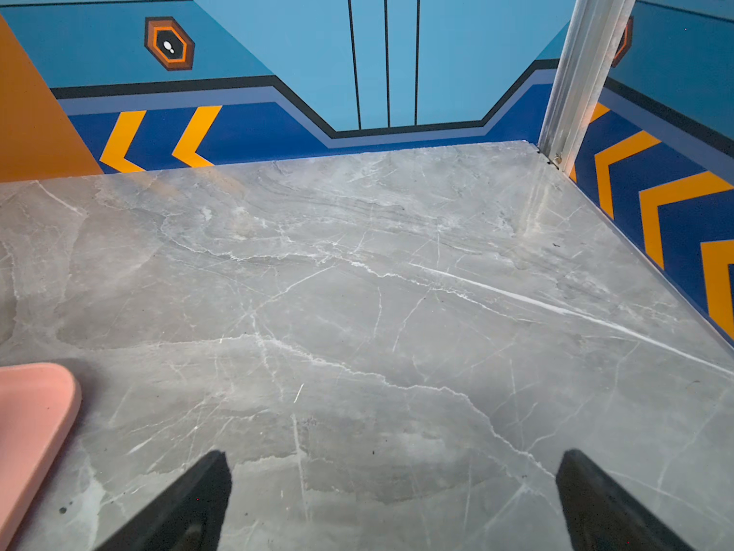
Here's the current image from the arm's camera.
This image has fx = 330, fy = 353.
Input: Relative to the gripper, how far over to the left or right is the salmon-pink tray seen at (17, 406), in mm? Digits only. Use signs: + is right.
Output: -219
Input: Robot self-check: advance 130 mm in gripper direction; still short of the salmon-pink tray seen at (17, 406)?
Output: No.
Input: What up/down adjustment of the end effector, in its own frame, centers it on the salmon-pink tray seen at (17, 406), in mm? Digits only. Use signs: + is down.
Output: 54
